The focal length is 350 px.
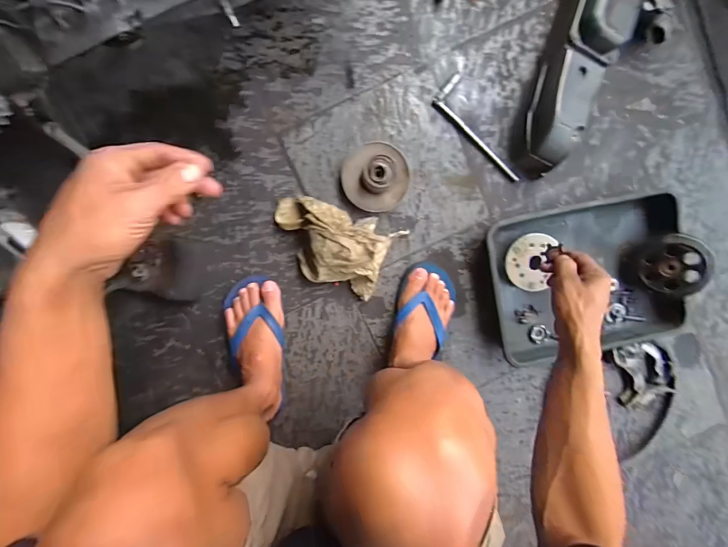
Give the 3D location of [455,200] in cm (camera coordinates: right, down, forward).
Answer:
(16.9, -13.5, 64.4)

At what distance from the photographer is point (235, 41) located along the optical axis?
0.591 metres

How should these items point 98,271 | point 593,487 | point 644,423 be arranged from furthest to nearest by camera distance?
point 644,423
point 593,487
point 98,271

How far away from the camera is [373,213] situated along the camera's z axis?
63.7cm

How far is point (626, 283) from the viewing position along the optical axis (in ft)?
2.157

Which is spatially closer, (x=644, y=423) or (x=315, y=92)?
(x=315, y=92)

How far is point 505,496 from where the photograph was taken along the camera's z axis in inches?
28.52

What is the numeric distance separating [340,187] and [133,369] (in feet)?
1.659

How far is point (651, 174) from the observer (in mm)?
656

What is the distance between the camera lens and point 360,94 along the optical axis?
0.611 metres

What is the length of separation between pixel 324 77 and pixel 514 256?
1.517 ft

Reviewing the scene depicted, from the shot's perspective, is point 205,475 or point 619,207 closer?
point 205,475

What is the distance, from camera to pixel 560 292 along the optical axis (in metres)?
0.450

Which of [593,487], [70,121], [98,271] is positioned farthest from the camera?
[70,121]

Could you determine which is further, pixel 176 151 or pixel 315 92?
pixel 315 92

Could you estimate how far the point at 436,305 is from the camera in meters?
0.631

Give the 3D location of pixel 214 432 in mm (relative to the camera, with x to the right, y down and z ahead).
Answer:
(-133, 140, 308)

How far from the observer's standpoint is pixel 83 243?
253mm

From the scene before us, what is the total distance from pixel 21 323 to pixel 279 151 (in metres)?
0.460

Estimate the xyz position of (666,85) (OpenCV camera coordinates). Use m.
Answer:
(0.550, -0.341, 0.632)

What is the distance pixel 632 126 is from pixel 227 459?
82.0 centimetres

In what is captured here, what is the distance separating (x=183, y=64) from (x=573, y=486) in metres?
0.839

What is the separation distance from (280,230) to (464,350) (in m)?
0.414
